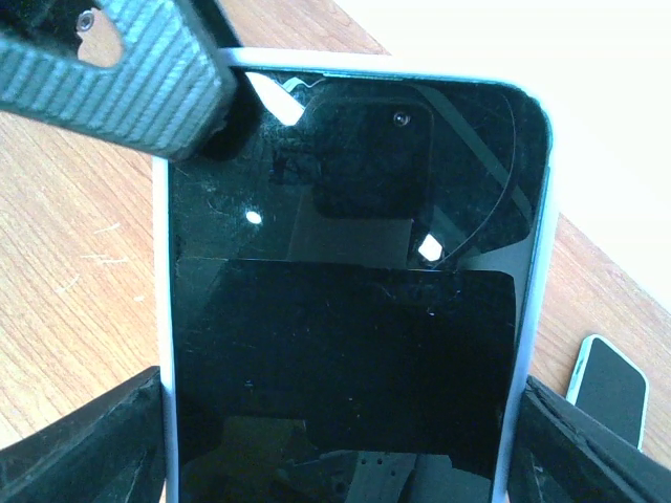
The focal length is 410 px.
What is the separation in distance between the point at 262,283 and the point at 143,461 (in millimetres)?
44

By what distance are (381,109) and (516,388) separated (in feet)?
0.200

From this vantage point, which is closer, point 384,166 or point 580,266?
point 384,166

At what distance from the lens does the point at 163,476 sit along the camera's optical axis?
8.7 cm

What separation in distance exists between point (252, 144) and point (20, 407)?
0.951 ft

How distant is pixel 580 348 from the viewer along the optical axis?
16.73 inches

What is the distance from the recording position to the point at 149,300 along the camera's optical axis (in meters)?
0.317

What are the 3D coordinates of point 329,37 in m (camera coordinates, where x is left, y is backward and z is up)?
(0.007, -0.541, 0.282)

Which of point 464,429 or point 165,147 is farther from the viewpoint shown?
point 464,429

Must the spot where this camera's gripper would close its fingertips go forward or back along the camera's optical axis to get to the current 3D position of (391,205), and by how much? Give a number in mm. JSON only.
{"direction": "back", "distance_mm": 19}

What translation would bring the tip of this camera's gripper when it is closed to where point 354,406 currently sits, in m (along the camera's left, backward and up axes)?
(-0.003, 0.011, 0.000)

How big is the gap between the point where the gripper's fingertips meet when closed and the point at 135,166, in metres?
0.343

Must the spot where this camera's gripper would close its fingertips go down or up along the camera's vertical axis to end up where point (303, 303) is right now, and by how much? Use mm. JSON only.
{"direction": "up", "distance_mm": 22}

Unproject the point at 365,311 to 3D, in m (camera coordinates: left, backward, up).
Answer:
(-0.006, -0.081, -0.012)

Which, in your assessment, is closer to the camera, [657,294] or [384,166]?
[384,166]

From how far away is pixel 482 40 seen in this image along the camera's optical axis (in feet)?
1.574

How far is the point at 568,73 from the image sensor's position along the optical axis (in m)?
0.440

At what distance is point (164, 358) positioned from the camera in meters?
0.084

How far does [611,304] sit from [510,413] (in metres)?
0.483

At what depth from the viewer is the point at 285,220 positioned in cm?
7.9

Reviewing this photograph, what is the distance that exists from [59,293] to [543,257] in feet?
1.083

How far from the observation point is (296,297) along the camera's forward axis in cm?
8.1

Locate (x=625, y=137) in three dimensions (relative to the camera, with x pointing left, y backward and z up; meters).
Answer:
(-0.312, -0.436, 0.120)

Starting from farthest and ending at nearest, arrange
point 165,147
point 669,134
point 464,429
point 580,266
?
point 580,266
point 669,134
point 464,429
point 165,147

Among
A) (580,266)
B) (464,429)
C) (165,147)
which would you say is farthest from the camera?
(580,266)

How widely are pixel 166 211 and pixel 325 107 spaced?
36 mm

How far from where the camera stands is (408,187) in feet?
0.247
